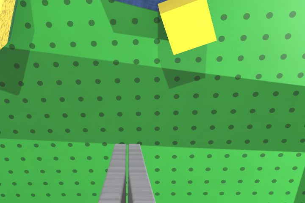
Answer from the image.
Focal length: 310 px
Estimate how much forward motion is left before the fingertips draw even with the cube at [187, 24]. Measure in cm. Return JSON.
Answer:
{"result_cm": 12.4}
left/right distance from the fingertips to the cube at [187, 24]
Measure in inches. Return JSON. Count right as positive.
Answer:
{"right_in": 1.7}
